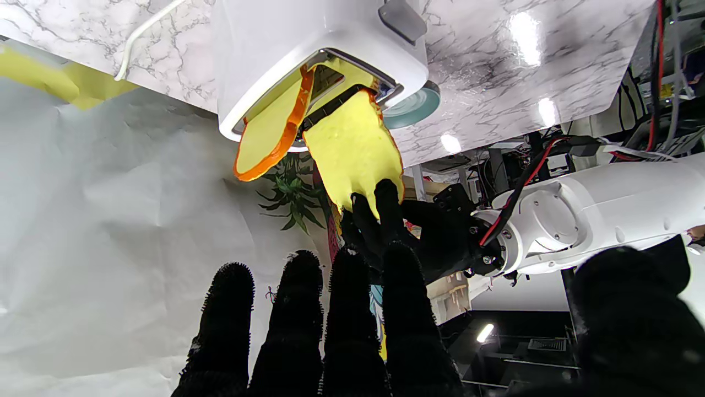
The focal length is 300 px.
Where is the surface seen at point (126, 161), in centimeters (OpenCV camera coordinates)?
(-54.5, -10.1, 74.7)

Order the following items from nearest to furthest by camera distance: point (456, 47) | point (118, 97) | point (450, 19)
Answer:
point (450, 19)
point (456, 47)
point (118, 97)

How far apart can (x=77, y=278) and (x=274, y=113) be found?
631 mm

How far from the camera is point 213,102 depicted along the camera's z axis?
1.869 ft

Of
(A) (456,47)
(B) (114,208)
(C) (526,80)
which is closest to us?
(A) (456,47)

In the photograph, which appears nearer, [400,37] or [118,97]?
[400,37]

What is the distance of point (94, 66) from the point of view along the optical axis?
1.442ft

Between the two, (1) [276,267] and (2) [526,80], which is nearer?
(2) [526,80]

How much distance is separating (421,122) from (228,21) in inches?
21.60

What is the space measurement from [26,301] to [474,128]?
1074 millimetres

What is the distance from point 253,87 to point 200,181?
0.71 meters

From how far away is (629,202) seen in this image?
0.33 meters

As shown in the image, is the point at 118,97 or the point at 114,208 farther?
the point at 118,97

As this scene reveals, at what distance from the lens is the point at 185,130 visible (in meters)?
0.88

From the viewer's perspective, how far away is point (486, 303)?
557.0 cm

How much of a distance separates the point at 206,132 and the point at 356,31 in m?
0.85

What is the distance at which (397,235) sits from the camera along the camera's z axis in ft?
0.95

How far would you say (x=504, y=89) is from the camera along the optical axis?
648 mm

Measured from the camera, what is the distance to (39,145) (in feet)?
1.93

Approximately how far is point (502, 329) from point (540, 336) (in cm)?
57.9

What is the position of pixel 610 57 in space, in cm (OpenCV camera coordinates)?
(50.7, -27.5, 56.5)

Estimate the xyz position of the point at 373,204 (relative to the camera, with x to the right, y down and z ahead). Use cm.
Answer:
(3.0, 0.3, 31.6)

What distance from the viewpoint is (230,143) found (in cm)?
98.3
